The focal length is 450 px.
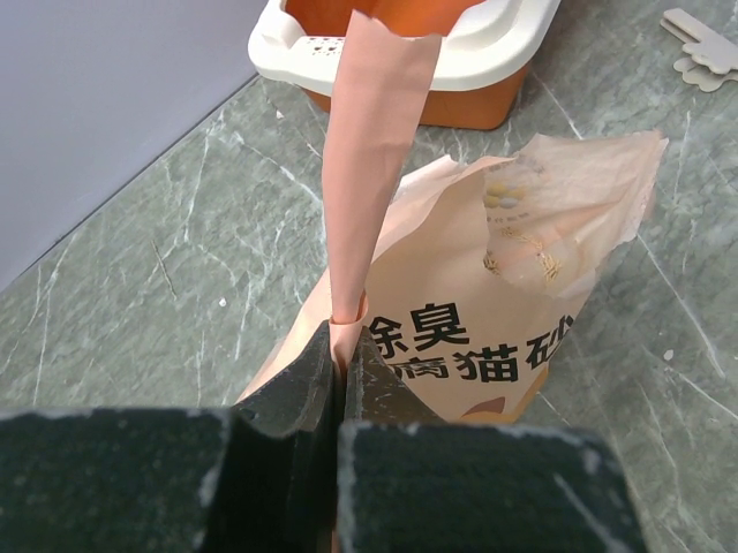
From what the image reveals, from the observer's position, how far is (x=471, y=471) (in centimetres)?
3.2

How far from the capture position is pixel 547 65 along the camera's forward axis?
1.477ft

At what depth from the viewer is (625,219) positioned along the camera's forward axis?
18.4 cm

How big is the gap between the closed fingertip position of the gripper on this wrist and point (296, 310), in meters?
0.294

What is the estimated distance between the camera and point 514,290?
17.6 centimetres

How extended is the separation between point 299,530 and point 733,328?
1.154 feet

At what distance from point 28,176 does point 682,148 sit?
0.726m

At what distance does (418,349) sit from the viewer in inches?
7.42

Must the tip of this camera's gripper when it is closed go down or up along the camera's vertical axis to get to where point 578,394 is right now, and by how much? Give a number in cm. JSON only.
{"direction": "down", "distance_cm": 6.5}

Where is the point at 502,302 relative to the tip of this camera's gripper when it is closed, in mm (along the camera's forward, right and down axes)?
(29, 59, -9)

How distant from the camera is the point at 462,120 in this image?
0.432 meters

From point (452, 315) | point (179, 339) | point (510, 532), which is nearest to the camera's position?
point (510, 532)

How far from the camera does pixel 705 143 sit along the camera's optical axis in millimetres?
361

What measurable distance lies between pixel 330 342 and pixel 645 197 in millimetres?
147

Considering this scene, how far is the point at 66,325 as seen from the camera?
0.550 metres

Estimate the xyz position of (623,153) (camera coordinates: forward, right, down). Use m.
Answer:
(0.187, 0.107, -0.053)

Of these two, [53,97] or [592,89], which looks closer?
[592,89]

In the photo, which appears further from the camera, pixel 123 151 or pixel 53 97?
pixel 123 151

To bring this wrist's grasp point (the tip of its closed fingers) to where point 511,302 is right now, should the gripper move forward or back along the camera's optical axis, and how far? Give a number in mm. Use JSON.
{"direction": "forward", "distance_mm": 30}

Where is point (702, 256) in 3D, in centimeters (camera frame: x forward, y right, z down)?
(32.9, 24.7, -1.7)

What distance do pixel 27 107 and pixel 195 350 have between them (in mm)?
360

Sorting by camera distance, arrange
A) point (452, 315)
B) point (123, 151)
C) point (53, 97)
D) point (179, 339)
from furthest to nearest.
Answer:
point (123, 151), point (53, 97), point (179, 339), point (452, 315)

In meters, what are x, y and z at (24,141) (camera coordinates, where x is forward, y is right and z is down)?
(0.545, -0.419, -0.169)

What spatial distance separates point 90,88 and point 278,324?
1.282ft

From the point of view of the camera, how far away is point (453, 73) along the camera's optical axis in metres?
0.339

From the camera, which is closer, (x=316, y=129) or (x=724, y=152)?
(x=724, y=152)

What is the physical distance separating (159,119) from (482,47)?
467 millimetres
